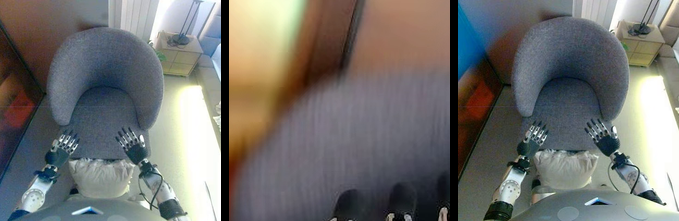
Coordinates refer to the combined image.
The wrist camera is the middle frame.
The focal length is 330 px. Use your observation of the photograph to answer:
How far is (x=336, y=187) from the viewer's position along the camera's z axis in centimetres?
65.8

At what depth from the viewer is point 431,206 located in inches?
28.96

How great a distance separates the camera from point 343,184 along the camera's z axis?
66.4cm

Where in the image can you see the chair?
[404,127]

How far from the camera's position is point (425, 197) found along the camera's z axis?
731 mm
